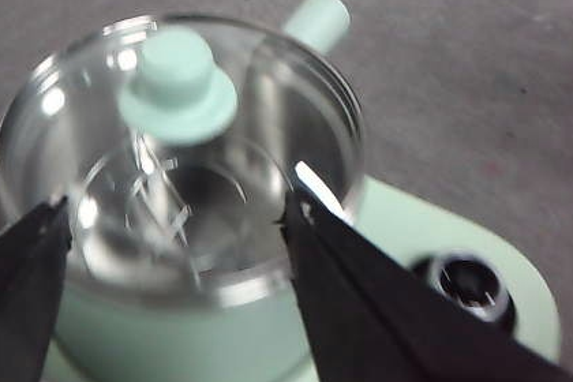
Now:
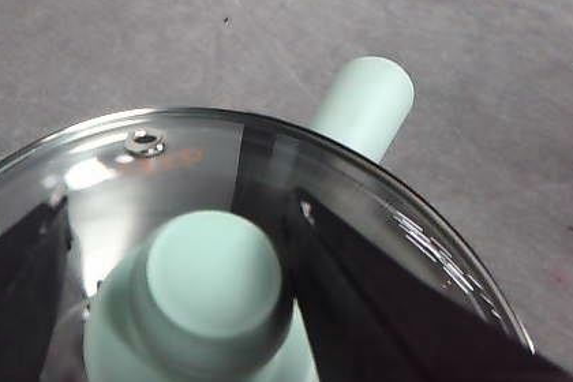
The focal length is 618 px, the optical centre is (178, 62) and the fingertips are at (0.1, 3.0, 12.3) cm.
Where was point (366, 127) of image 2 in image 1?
[311, 36]
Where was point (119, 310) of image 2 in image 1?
[135, 85]
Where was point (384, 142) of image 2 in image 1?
[323, 46]
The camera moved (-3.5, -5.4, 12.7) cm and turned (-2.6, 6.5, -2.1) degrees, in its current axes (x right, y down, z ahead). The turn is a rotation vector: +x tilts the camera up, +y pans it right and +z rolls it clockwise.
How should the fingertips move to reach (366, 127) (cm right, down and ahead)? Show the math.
Same point in image 1: (311, 36)
Lens distortion: small
Without the rotation = (311, 36) rotated by (2.6, -6.5, 2.1) degrees = (241, 12)
Disparity in x = 241 − 366 = -125 px
Pixels from centre = 241 − 178 = 63 px
Depth = (focal length × move right − pixels from centre × move ahead) ÷ disparity = (618 × (-3.5) − 63 × 12.7) ÷ (-125) = (-2163 − 800.1) ÷ (-125) = -2963.1 ÷ (-125) = 23.7 cm
Right of the camera = (x − centre x) × depth ÷ focal length = (366 − 178) × 23.7 ÷ 618 = 7.2 cm
Down from the camera = (y − centre y) × depth ÷ focal length = (127 − 62) × 23.7 ÷ 618 = 2.5 cm
Offset = (right, down, depth) − fingertips = (7.2, 2.5, 23.7) − (0.1, 3.0, 12.3) = (7.1, -0.5, 11.4) cm
Is that point where the fingertips would close? no
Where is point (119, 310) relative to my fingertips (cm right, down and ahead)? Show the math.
Same point in image 1: (135, 85)
Lens distortion: small
Without the rotation = (135, 85) rotated by (2.6, -6.5, 2.1) degrees = (63, 54)
Disparity in y = 54 − 310 = -256 px
Pixels from centre = 54 − 62 = -8 px
Depth = (focal length × move down − pixels from centre × move ahead) ÷ disparity = (618 × (-5.4) − (-8) × 12.7) ÷ (-256) = (-3337.2 − (-101.6)) ÷ (-256) = -3235.6 ÷ (-256) = 12.6 cm
Right of the camera = (x − centre x) × depth ÷ focal length = (119 − 178) × 12.6 ÷ 618 = -1.2 cm
Down from the camera = (y − centre y) × depth ÷ focal length = (310 − 62) × 12.6 ÷ 618 = 5.1 cm
Offset = (right, down, depth) − fingertips = (-1.2, 5.1, 12.6) − (0.1, 3.0, 12.3) = (-1.3, 2.1, 0.3) cm
Is that point where the fingertips would close? no
